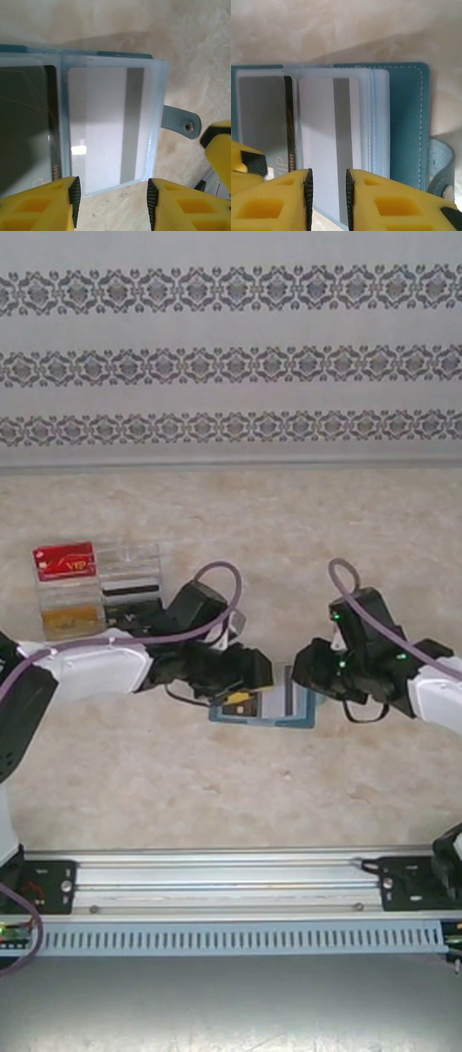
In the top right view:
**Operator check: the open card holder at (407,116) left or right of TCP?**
right

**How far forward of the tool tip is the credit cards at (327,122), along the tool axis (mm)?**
56

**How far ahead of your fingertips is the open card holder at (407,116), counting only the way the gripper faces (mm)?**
48

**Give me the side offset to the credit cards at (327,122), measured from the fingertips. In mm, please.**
1 left

